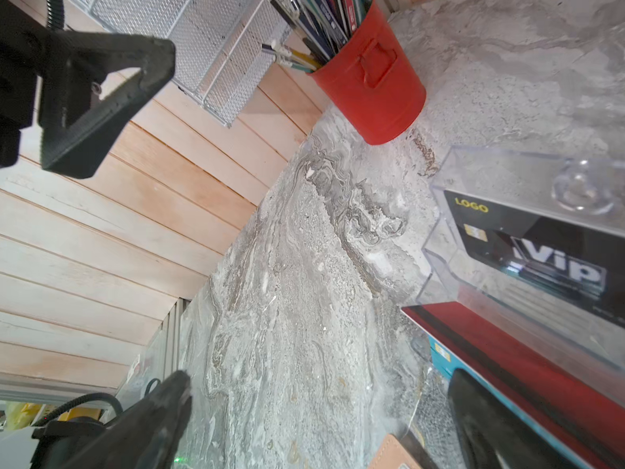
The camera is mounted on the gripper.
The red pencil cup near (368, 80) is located 10.9 in from the end effector's fingertips.
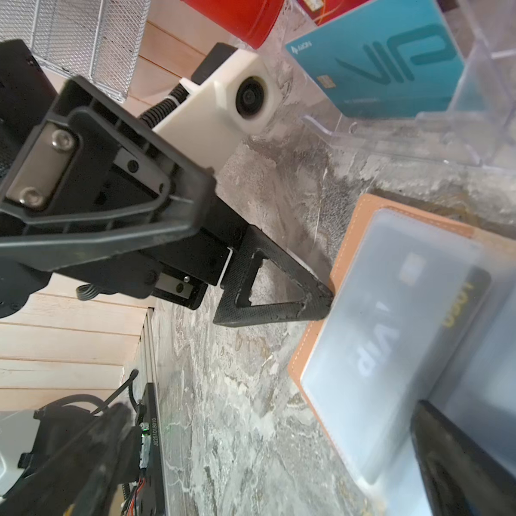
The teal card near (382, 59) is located 5.1 in from the end effector's fingertips.
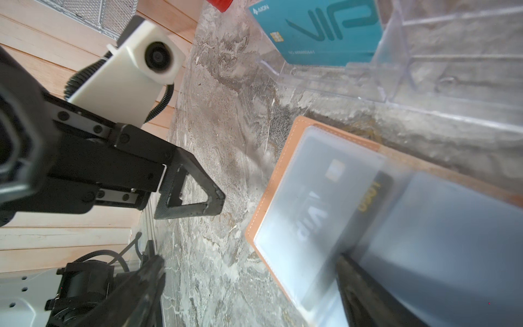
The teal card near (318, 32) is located 5.0 in from the end effector's fingertips.
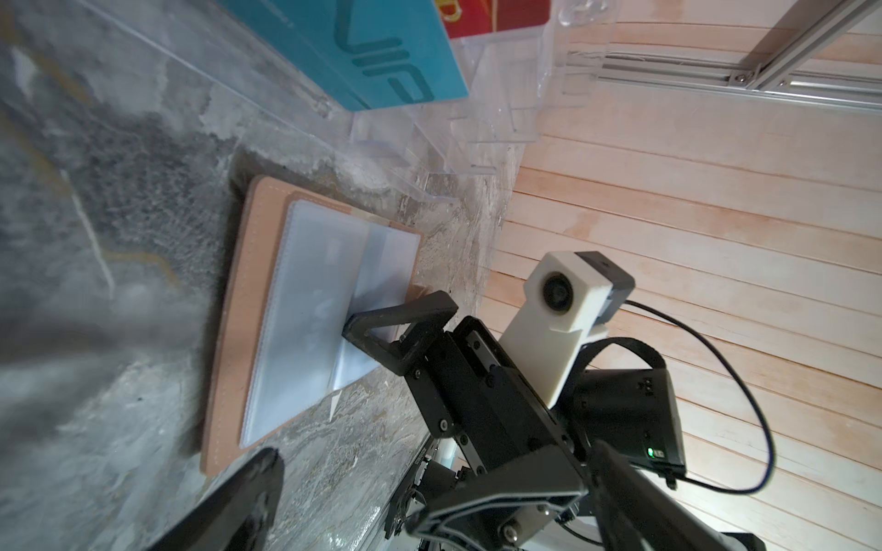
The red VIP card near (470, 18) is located 5.4 in from the end effector's fingertips.
